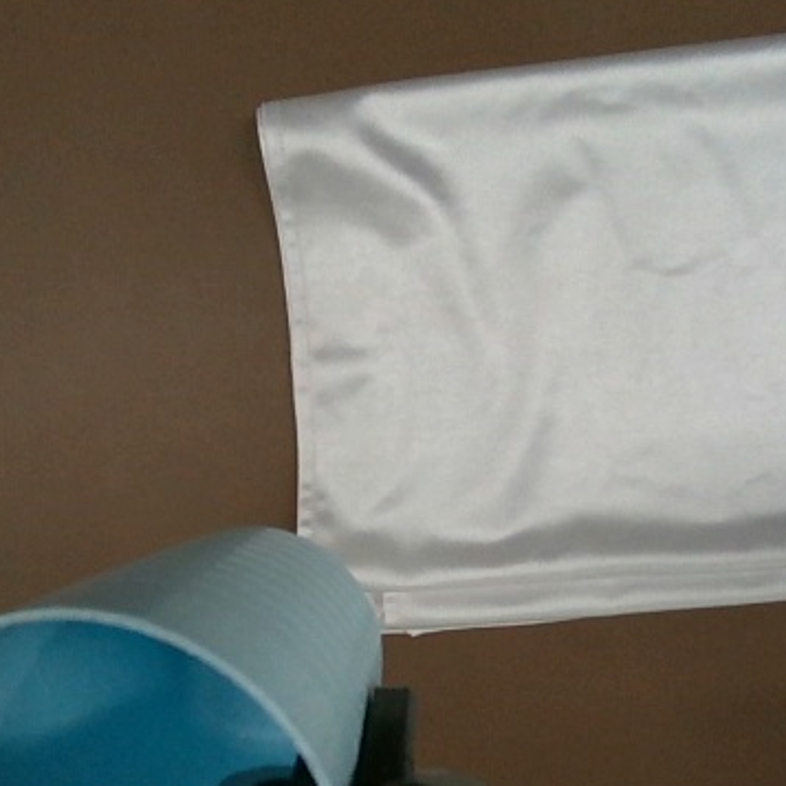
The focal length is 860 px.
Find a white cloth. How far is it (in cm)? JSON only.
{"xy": [743, 322], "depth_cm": 54.1}
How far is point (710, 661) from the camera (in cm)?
55.7
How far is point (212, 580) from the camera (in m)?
0.137
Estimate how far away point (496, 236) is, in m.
0.545
